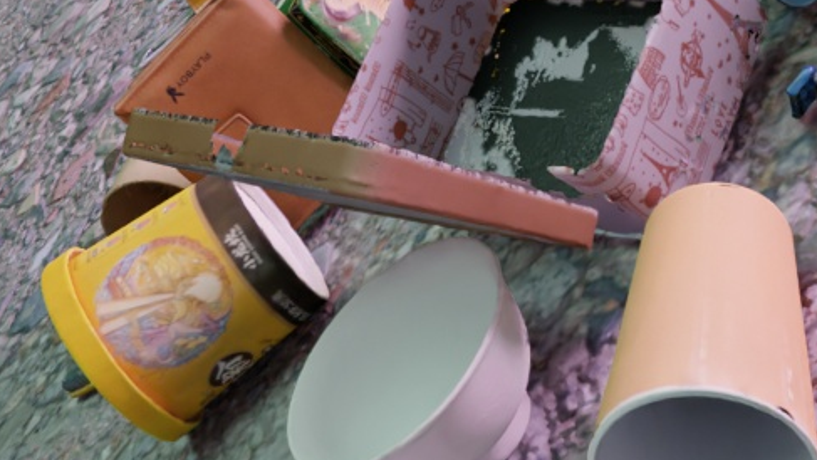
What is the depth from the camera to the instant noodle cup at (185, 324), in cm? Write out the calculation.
Edge pixels: (81, 372), (295, 232)
Real size parallel to the image plane ~ 13.9 cm
Size in pixels = sqrt((295 - 81)**2 + (372 - 232)**2) = 256 px
Focal length ~ 1540 px
Depth = focal length * real size / size in pixels = 1540 * 13.9 / 256 = 83.6 cm
